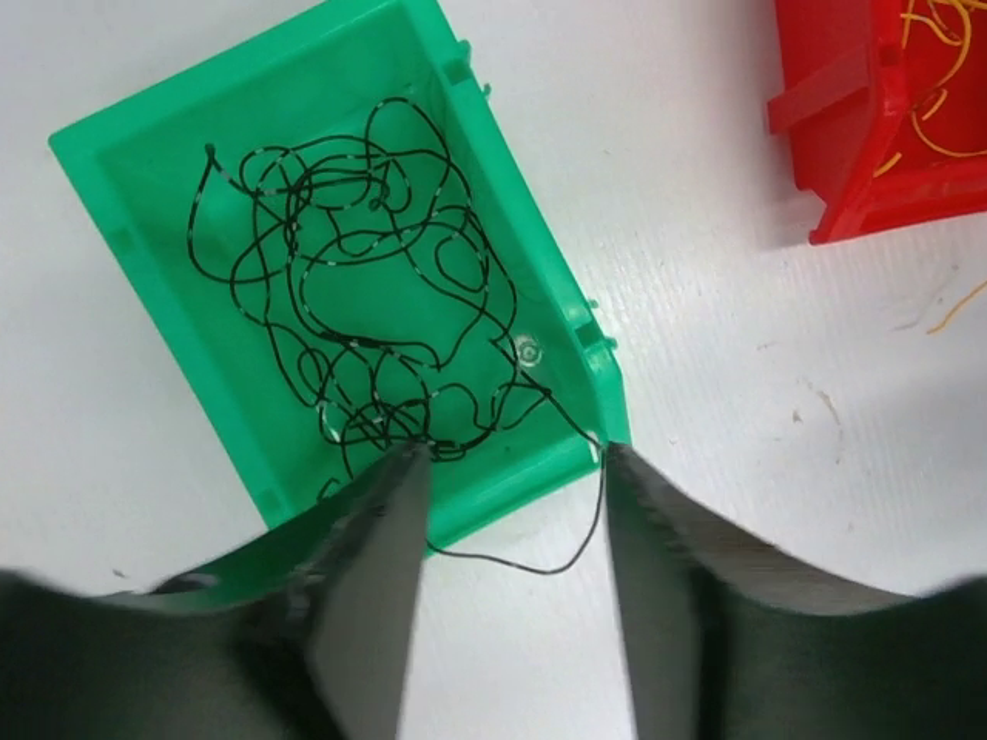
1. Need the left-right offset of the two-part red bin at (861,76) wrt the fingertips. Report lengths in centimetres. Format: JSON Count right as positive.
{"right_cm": 11}
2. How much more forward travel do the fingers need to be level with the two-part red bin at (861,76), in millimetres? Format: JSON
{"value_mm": 139}
